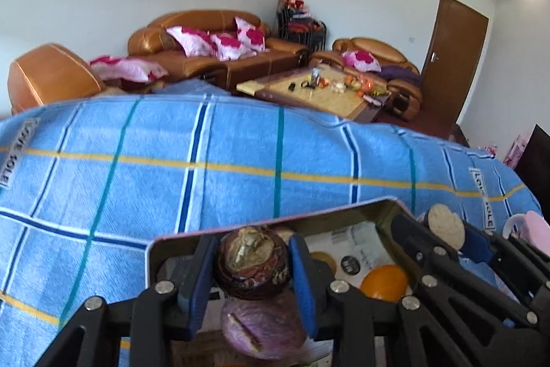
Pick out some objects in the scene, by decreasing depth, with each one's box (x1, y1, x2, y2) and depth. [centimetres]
1. pink and white pillow: [342, 50, 381, 73], 262.5 cm
2. pink and white pillow: [235, 17, 266, 52], 246.6 cm
3. brown leather sofa: [309, 37, 422, 121], 237.7 cm
4. pink and white pillow: [210, 33, 256, 61], 205.0 cm
5. pink and white pillow: [166, 26, 217, 57], 178.9 cm
6. brown leather sofa: [128, 10, 307, 92], 177.1 cm
7. wooden coffee table: [236, 65, 389, 123], 140.6 cm
8. pink and white pillow: [89, 56, 168, 84], 98.6 cm

